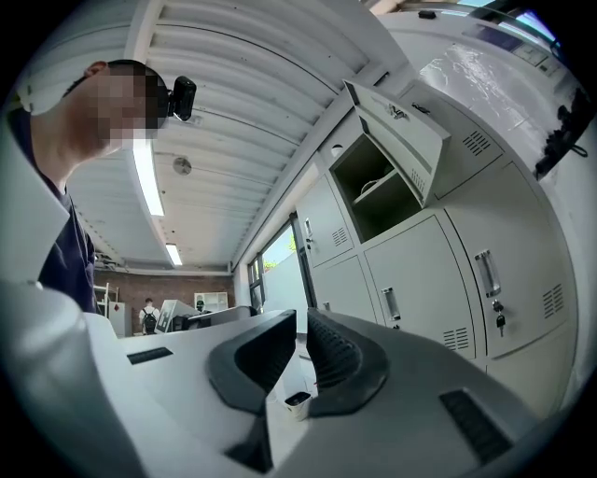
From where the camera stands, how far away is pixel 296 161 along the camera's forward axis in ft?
5.198

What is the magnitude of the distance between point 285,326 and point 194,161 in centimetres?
206.6

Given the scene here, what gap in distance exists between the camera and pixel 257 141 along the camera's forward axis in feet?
4.526

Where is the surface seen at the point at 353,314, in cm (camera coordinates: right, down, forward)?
(20.7, 29.1, 49.4)

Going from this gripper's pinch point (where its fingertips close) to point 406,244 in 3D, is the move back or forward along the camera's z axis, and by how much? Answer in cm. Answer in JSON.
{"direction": "forward", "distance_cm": 26.3}

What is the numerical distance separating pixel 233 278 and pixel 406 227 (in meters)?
5.195

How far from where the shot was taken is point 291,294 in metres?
2.283

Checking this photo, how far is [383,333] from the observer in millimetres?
61

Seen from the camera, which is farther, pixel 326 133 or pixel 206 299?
pixel 206 299

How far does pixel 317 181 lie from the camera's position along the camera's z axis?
73.5 centimetres

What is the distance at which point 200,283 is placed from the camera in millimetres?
3887

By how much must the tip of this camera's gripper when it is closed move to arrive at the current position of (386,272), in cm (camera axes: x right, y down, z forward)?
(29.0, 5.3, 30.7)

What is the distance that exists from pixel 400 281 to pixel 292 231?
200.8cm

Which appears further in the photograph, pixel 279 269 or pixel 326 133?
pixel 279 269

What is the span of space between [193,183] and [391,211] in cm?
229.5

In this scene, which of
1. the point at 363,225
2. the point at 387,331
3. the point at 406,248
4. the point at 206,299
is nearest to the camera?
the point at 387,331

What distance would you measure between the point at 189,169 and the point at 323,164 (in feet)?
4.358

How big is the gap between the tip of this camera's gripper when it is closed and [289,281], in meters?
2.352

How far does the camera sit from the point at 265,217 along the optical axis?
7.924 ft

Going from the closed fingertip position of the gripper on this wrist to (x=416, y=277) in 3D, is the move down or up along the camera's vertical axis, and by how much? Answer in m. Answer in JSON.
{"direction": "down", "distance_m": 0.058}

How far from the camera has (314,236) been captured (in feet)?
2.378

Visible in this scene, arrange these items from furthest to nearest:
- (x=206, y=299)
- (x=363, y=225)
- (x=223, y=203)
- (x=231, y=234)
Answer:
(x=206, y=299), (x=231, y=234), (x=223, y=203), (x=363, y=225)

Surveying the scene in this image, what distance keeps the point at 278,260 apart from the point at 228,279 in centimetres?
284.9

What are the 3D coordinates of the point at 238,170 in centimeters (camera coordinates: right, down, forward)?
(-81.7, -91.9, 167.1)

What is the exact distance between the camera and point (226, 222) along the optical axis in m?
2.623

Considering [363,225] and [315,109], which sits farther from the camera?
[315,109]

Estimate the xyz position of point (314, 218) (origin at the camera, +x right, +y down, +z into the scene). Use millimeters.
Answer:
(78, -110, 736)
